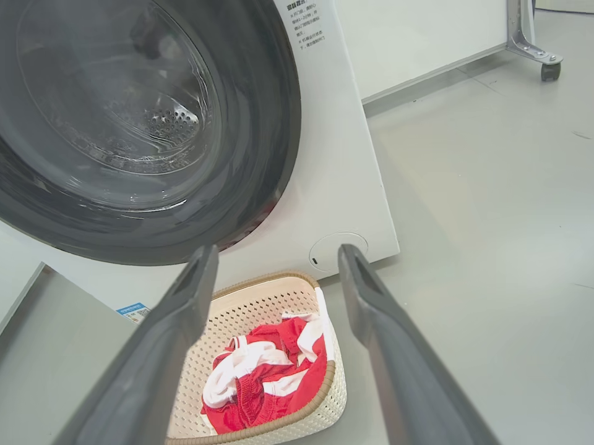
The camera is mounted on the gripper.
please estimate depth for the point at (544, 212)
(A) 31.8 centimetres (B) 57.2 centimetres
(B)
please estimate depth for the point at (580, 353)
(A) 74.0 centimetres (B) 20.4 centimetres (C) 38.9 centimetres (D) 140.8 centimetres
(C)
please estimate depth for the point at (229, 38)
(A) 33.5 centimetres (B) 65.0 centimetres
(A)
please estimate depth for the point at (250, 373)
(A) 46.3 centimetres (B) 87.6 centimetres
(A)
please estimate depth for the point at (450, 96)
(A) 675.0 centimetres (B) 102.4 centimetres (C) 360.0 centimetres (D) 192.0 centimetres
(B)
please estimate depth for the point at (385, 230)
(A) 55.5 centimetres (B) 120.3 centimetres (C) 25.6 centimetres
(A)
